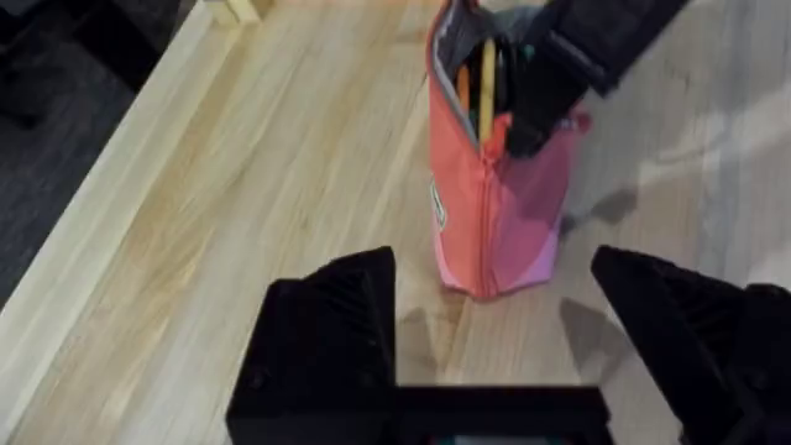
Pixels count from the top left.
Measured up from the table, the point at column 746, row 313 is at nineteen centimetres.
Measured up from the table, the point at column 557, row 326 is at zero centimetres.
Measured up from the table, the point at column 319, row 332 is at twenty-one centimetres.
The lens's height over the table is thirty-two centimetres.
